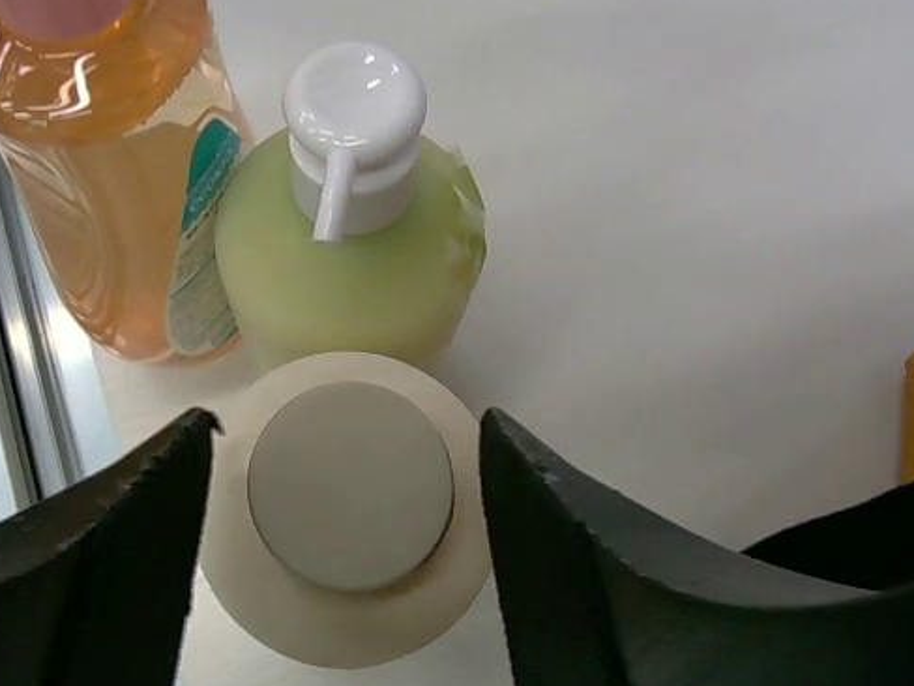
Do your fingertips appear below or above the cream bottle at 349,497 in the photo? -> Above
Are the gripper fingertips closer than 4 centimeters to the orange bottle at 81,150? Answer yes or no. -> No
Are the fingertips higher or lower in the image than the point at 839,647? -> Higher
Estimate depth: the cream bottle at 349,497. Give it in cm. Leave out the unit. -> 13.6
